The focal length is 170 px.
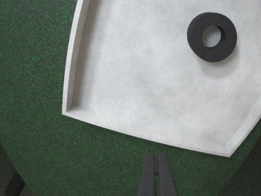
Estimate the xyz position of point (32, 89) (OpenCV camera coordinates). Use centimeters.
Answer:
(-17.3, -1.6, 26.7)

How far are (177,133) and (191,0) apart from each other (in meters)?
0.21

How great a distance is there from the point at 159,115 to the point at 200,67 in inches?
3.82

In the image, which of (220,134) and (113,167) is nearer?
(220,134)

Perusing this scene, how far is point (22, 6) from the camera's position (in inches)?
7.72

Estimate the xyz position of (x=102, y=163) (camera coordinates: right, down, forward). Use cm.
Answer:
(-6.2, 14.1, 34.5)

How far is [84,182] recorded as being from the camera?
398mm

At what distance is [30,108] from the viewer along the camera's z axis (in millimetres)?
290

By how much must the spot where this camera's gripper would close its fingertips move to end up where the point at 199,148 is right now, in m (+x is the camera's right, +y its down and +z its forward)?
(0.094, 0.037, 0.123)

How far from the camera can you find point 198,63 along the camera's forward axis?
213 millimetres

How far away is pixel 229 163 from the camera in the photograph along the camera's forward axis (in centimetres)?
31.5

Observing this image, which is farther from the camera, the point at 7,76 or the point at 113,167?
the point at 113,167

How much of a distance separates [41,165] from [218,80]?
45.1 cm

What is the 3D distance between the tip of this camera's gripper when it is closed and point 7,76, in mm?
296

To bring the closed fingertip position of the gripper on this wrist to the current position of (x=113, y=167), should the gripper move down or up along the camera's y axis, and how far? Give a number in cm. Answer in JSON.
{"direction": "down", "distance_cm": 10.2}

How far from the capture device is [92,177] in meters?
0.38

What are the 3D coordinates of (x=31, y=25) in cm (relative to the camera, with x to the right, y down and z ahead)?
(-15.2, -10.7, 21.1)

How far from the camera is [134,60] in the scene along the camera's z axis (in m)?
0.22

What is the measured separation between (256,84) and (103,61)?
23.7cm

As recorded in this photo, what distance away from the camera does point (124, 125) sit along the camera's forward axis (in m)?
0.26

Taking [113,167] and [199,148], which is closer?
[199,148]

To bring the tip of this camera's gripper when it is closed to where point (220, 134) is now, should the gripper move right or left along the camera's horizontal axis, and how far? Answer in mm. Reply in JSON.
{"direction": "right", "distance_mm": 140}

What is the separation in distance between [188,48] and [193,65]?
2.4 cm

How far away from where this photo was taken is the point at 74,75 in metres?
0.24

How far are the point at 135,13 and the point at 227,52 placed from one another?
124 mm
